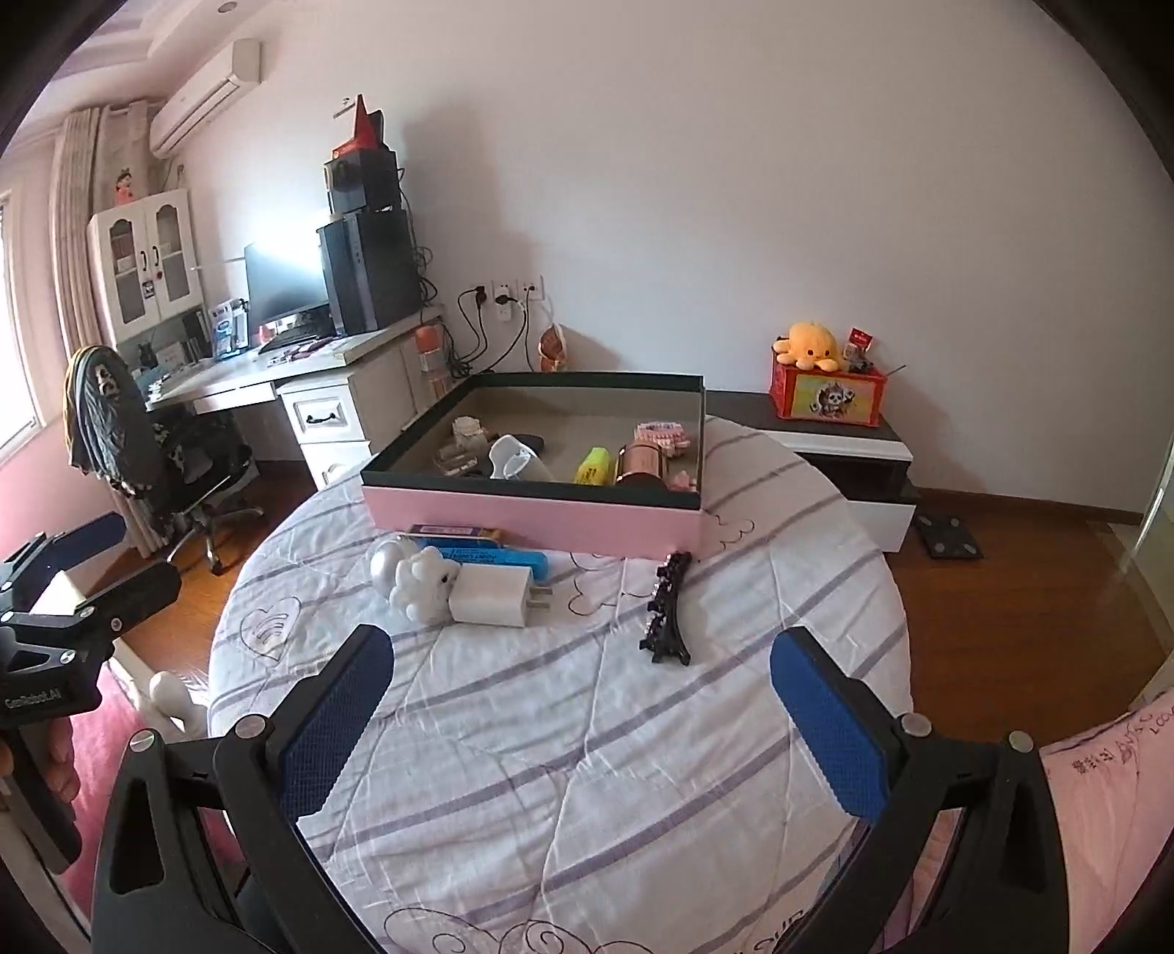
Query: If the black hair clip is going to bump into the white charger by moving sideways, it has to move which way in the picture, left or right?
(A) left (B) right
Result: A
Query: Suppose the white charger is pushed on its left side, camera view. Does it slide toward the black hair clip?
(A) no (B) yes
Result: B
